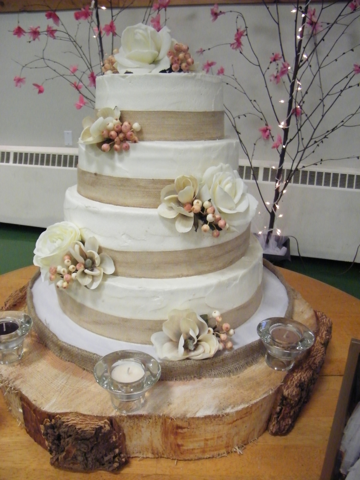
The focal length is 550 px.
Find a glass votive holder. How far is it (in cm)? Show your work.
Pixel: (127, 377)
Edge pixels: (112, 405), (142, 352)
Span in the image = sqrt((142 - 112)**2 + (405 - 352)**2) = 61 px
Real span ~ 7.9 cm
Depth = focal length * real span / span in the image = 550 * 7.9 / 61 = 71.2 cm
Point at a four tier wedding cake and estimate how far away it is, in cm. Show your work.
Pixel: (154, 205)
Edge pixels: (147, 341), (163, 29)
Span in the image = sqrt((163 - 147)**2 + (341 - 29)**2) = 312 px
Real span ~ 44.5 cm
Depth = focal length * real span / span in the image = 550 * 44.5 / 312 = 78.4 cm
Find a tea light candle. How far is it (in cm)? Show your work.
Pixel: (127, 372)
Edge pixels: (111, 374), (144, 370)
Span in the image = sqrt((144 - 111)**2 + (374 - 370)**2) = 33 px
Real span ~ 4.3 cm
Depth = focal length * real span / span in the image = 550 * 4.3 / 33 = 71.7 cm
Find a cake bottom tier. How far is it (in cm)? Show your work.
Pixel: (163, 297)
Edge pixels: (68, 315), (261, 283)
Span in the image = sqrt((261 - 68)**2 + (315 - 283)**2) = 196 px
Real span ~ 28.5 cm
Depth = focal length * real span / span in the image = 550 * 28.5 / 196 = 80.0 cm
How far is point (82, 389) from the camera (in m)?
0.76
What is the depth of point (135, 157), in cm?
77.4
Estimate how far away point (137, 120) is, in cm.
78.4
